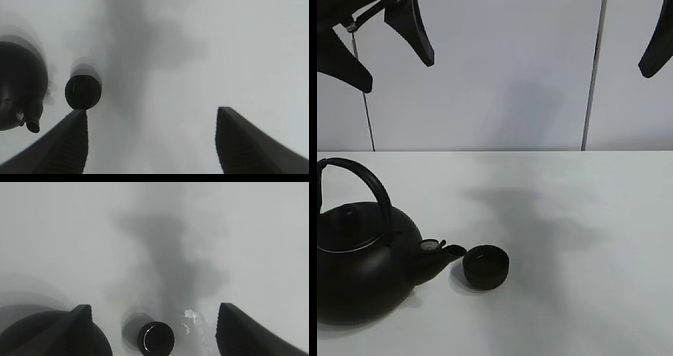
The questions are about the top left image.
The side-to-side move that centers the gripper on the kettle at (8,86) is 14 cm to the left.
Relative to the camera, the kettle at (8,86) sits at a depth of 32 cm.
